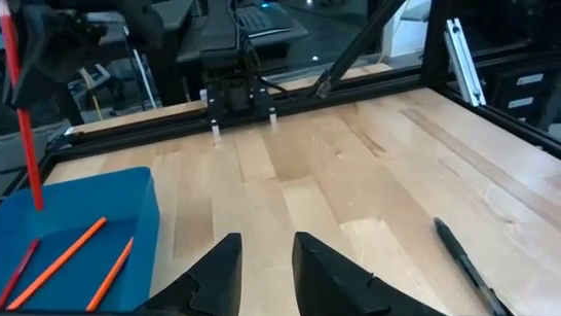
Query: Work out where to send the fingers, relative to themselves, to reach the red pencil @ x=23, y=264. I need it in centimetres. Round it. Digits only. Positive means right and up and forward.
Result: -26, -16, +24
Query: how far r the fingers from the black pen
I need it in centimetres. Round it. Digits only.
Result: 26
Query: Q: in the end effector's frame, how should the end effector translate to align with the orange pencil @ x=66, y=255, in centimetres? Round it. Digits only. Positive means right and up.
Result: -21, -15
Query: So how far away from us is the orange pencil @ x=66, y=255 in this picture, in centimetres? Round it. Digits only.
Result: 39
